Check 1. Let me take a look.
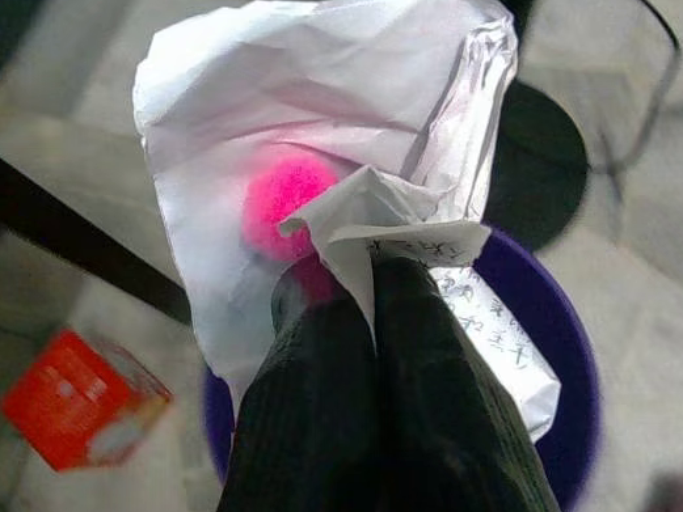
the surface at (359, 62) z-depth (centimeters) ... 10.3
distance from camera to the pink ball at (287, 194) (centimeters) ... 10.0
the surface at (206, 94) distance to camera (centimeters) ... 9.7
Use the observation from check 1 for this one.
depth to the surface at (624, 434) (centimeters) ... 59.1
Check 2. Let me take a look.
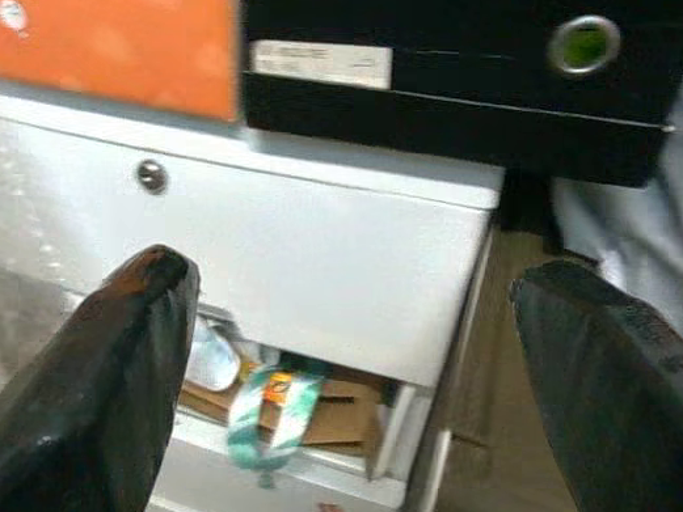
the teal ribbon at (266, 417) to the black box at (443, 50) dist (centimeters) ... 30.6
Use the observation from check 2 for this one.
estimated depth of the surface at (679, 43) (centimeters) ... 23.8
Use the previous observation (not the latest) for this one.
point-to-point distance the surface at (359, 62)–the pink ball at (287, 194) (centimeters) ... 3.0
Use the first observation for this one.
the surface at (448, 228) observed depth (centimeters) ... 7.7
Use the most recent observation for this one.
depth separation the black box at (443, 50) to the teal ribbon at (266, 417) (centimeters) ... 16.9
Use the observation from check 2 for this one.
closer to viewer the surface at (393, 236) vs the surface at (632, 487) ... surface at (632, 487)
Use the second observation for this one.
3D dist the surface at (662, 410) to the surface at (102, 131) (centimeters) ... 34.7
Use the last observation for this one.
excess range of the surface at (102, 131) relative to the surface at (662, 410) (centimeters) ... 27.2
